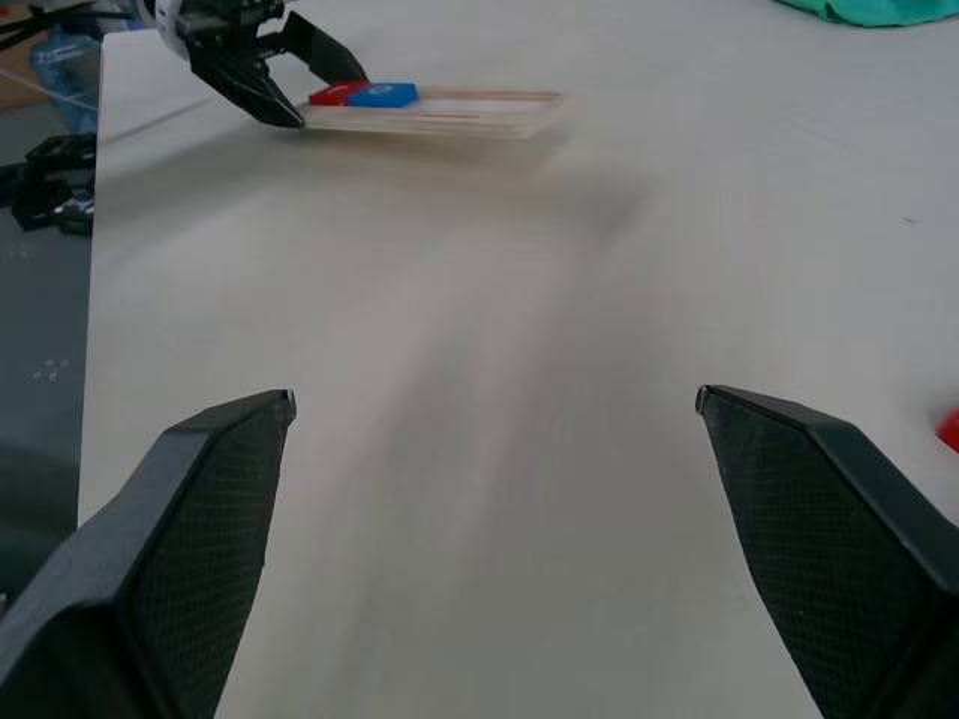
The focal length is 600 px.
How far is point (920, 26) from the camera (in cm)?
44.9
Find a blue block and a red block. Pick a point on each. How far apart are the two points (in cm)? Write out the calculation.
Blue block: pixel (381, 93), depth ≈ 38.0 cm
Red block: pixel (334, 96), depth ≈ 39.7 cm
Difference across the image ≈ 3.4 cm
Depth difference = 39.7 - 38.0 = 1.7 cm
Straight-line distance = √(difference across the image² + depth difference²) = √(3.4² + 1.7²) = 3.8 cm
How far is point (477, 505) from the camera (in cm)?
18.4
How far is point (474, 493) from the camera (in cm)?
18.8
